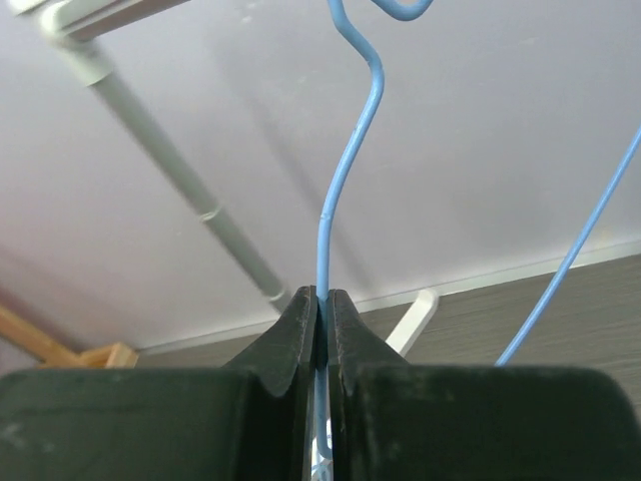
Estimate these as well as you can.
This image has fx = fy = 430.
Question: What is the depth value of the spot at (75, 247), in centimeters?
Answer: 69.1 cm

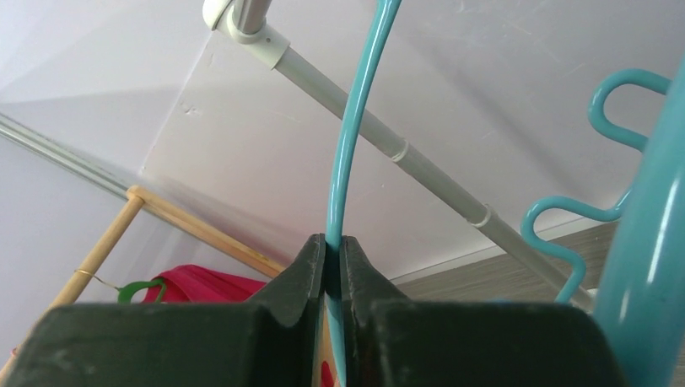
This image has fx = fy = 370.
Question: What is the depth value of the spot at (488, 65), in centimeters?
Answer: 42.6 cm

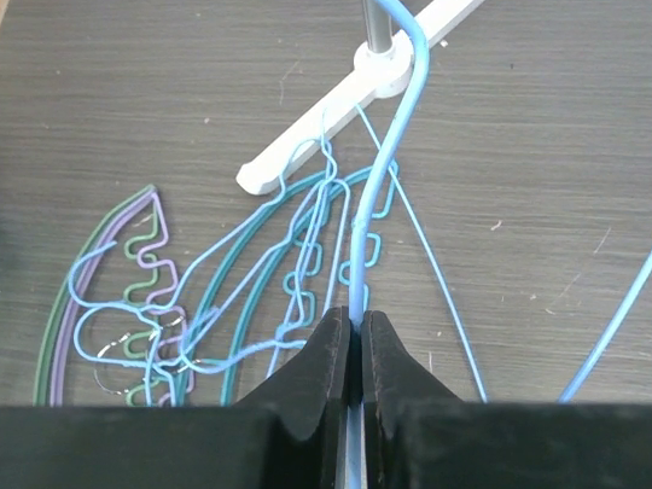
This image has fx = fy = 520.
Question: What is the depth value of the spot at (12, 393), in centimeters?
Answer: 49.7 cm

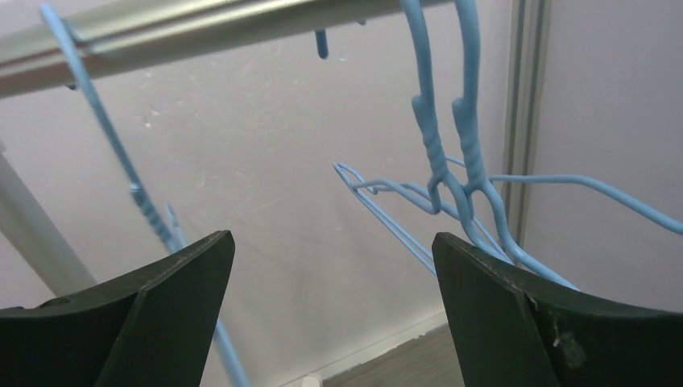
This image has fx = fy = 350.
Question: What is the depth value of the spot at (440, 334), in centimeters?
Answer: 58.8 cm

